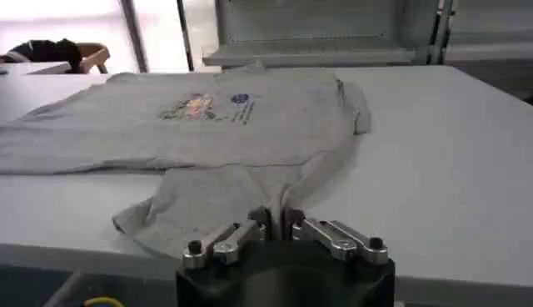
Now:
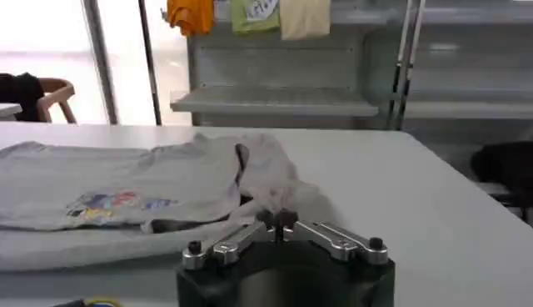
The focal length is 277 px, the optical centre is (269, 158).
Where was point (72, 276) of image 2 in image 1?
[152, 173]
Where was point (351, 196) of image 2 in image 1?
[393, 117]
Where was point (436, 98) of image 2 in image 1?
[482, 40]
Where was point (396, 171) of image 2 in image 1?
[438, 98]
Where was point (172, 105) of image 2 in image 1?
[204, 60]
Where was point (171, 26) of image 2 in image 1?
out of view
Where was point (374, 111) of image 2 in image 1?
[411, 56]
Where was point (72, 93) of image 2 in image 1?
[108, 55]
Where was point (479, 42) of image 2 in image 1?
out of view
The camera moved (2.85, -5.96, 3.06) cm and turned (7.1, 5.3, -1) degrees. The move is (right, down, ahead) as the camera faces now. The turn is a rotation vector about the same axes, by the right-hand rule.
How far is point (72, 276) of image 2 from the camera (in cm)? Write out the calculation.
Same point in image 1: (152, 173)
Lens distortion: small
Without the rotation = (152, 173) rotated by (-7.1, -5.3, 1) degrees = (118, 207)
Parallax in y = 207 − 276 = -69 px
Pixels from centre = 207 − 158 = 49 px
Depth = (focal length × move down − pixels from centre × move ahead) / parallax = (277 × (-5.96) − 49 × 3.06) / (-69) = (-1650.92 − 149.94) / (-69) = -1800.86 / (-69) = 26.1 cm
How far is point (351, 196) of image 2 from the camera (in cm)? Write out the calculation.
Same point in image 1: (393, 117)
Lens distortion: small
Without the rotation = (393, 117) rotated by (-7.1, -5.3, 1) degrees = (363, 154)
Parallax in y = 154 − 196 = -42 px
Pixels from centre = 154 − 158 = -4 px
Depth = (focal length × move down − pixels from centre × move ahead) / parallax = (277 × (-5.96) − (-4) × 3.06) / (-42) = (-1650.92 − (-12.24)) / (-42) = -1638.68 / (-42) = 39.0 cm
